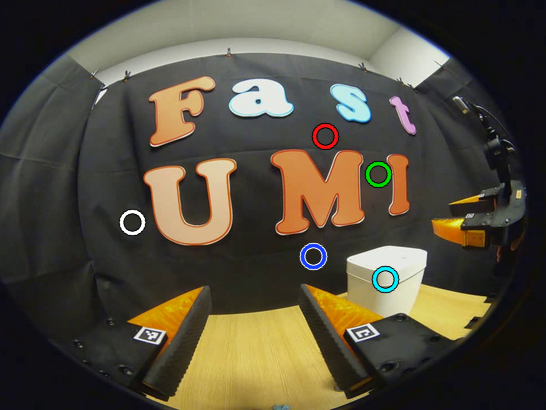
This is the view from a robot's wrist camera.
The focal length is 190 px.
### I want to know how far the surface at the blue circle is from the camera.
around 63.9 cm

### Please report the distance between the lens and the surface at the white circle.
around 54.5 cm

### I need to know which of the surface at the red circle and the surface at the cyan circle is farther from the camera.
the surface at the red circle

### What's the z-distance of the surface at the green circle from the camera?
around 65.4 cm

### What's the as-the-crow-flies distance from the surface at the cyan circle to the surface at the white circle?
around 85.1 cm

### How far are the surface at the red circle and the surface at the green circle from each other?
around 27.9 cm

